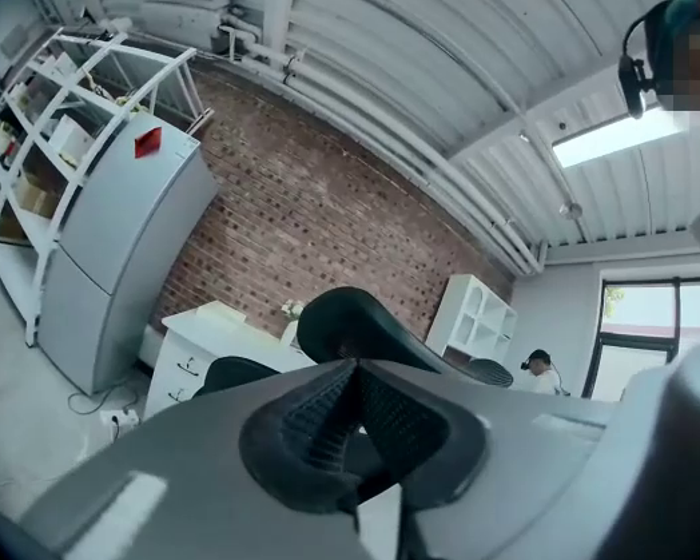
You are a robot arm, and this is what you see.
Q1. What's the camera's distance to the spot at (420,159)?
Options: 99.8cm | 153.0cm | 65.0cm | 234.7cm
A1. 153.0cm

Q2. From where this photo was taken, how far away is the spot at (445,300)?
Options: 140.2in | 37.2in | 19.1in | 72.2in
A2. 72.2in

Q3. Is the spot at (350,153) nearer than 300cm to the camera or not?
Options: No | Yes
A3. Yes

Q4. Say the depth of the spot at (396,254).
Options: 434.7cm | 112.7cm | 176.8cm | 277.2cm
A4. 176.8cm

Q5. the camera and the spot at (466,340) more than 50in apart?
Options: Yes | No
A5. Yes

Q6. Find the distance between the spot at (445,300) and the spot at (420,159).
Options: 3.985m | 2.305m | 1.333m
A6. 1.333m

